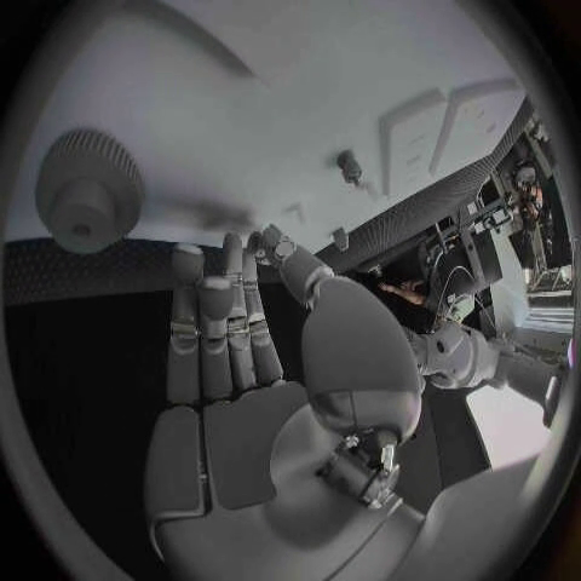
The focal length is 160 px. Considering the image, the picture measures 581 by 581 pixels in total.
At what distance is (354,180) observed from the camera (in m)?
0.099

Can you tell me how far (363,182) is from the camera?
135 mm

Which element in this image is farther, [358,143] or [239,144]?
[358,143]

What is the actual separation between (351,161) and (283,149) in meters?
0.049

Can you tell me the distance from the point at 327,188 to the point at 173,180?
118 mm

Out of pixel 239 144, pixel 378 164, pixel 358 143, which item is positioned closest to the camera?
pixel 239 144

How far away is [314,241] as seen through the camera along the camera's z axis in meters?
0.241

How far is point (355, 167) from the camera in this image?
9.5 cm

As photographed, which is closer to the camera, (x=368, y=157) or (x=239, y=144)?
(x=239, y=144)

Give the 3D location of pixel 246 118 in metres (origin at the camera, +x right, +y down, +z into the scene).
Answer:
(-0.018, -0.064, 0.059)

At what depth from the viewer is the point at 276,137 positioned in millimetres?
74

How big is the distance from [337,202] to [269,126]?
112mm

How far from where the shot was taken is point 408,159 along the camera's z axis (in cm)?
10.2

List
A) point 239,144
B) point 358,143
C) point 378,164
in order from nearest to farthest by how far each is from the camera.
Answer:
point 239,144 → point 358,143 → point 378,164

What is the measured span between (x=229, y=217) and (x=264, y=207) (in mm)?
29

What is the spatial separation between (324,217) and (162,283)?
210 millimetres

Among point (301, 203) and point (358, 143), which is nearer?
point (358, 143)

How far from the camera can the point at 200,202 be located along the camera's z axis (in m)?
0.095

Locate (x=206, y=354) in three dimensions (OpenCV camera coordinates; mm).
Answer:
(-46, 30, 86)

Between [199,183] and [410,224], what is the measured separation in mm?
487

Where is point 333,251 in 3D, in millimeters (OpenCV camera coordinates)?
(103, -68, 339)

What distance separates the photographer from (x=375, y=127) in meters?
0.078

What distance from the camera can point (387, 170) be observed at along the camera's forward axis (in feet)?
0.380
